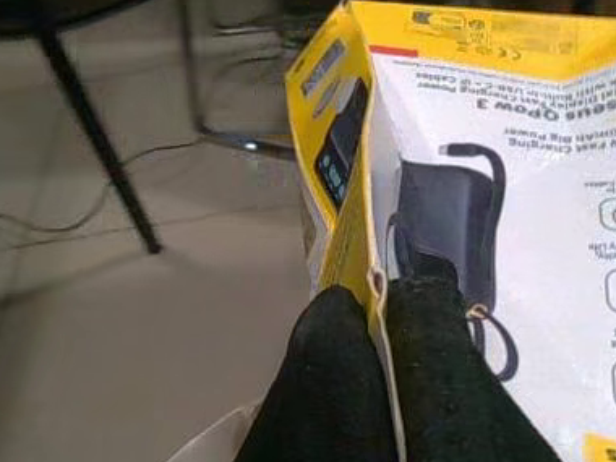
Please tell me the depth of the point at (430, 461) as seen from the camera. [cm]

roughly 6.1 cm

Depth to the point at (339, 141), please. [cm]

roughly 14.1 cm

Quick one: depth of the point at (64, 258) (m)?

roughly 1.122 m

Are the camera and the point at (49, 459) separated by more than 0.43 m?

yes

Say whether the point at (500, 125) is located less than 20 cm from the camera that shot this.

yes

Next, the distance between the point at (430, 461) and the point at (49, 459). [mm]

roughly 948 mm

